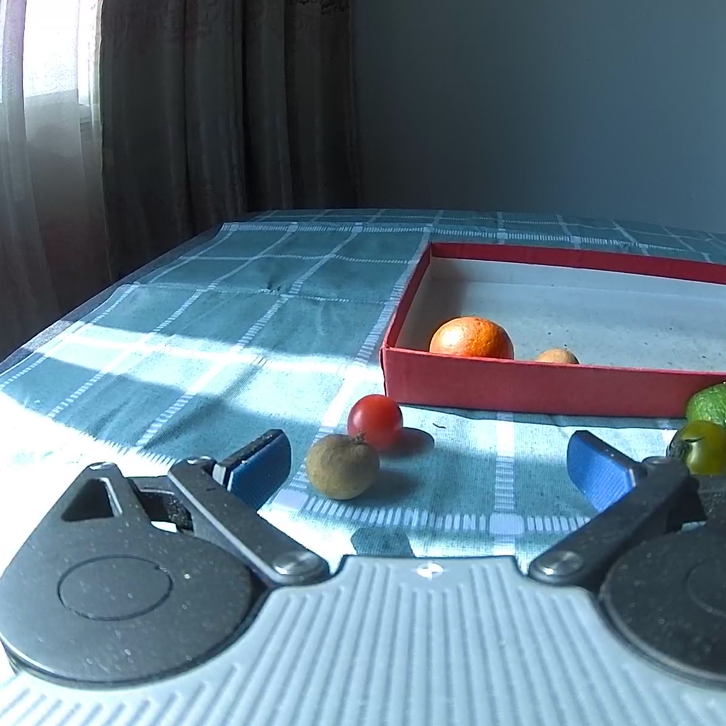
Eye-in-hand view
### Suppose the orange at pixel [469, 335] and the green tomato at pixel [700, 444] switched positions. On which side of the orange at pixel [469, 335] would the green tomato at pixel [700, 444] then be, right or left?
Left.

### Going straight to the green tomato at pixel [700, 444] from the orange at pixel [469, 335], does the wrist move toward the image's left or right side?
Right.

